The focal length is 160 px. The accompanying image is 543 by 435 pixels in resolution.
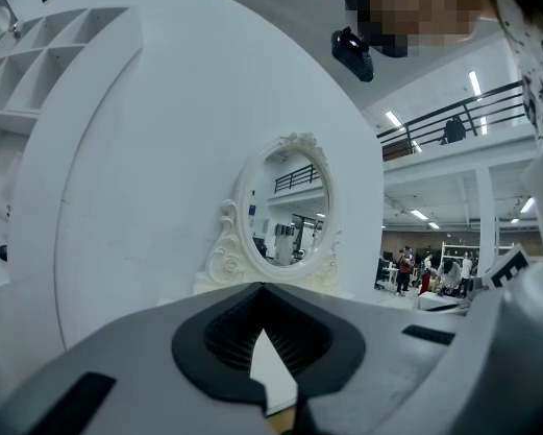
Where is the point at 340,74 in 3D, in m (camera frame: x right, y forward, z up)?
(1.963, 3.199, 3.887)

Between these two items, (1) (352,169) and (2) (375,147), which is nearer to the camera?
(1) (352,169)

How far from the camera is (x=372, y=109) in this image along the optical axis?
3857mm

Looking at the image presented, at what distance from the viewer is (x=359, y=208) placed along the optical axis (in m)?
0.97

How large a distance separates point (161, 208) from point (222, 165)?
29.6 centimetres

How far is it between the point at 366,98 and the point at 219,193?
524.1cm

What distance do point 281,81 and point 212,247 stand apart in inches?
38.25

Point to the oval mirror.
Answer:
(290, 207)

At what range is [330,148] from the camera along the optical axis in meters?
0.88

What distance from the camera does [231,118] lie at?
62.1 cm

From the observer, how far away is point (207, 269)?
54.2 centimetres

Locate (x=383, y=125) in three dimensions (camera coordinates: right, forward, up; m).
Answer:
(3.813, 4.227, 3.022)

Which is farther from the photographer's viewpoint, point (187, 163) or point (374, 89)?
point (374, 89)

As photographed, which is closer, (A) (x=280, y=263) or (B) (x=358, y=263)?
(A) (x=280, y=263)

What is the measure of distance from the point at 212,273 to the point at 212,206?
0.26 metres

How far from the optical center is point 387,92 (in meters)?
2.96

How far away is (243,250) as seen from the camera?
597mm

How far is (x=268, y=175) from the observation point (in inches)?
27.26
